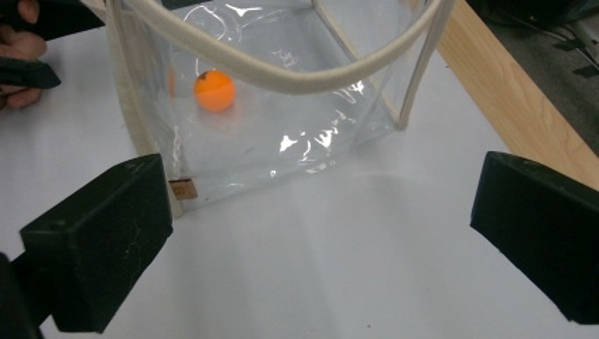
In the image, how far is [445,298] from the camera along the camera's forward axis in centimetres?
25.9

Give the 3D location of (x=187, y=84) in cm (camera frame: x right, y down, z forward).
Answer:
(-12.6, -9.6, 34.6)

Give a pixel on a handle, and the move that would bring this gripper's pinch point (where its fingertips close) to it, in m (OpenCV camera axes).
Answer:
(283, 75), offset (-0.014, -0.039, -0.007)

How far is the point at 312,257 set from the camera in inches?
10.70

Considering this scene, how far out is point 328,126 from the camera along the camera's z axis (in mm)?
324

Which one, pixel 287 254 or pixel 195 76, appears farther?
pixel 195 76

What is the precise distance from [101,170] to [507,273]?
392mm

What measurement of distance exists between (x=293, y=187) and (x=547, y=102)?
0.325 meters

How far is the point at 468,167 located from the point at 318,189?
152 millimetres

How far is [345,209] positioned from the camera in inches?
11.39

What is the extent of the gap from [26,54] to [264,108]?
0.235 meters

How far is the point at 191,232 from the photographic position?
0.280m

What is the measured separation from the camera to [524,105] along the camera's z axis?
362 mm

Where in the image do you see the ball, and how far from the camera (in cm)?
(214,91), 32.5 cm

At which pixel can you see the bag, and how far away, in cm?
[283, 133], 32.1 cm

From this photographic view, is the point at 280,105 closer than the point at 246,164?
No

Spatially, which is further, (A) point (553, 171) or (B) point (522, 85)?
(B) point (522, 85)

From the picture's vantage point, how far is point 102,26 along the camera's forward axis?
14.20 inches

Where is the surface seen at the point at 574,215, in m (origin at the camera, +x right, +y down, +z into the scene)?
(0.057, 0.010, 0.063)

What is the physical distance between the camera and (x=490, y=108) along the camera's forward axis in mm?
359
